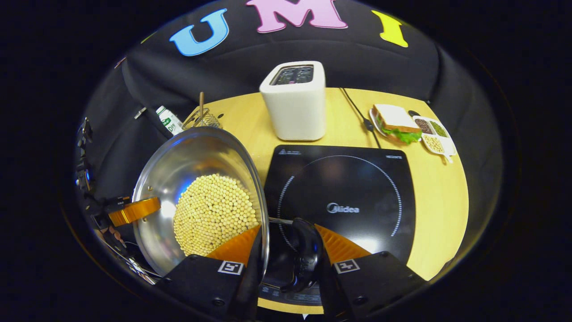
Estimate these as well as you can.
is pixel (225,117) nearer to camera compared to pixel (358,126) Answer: No
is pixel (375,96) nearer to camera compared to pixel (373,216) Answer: No
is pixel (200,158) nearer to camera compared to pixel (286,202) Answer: Yes
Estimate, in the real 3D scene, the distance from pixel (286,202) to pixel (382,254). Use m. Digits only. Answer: 0.185
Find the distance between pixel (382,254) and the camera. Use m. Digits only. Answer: 0.060
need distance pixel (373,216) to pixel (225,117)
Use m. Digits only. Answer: 0.601
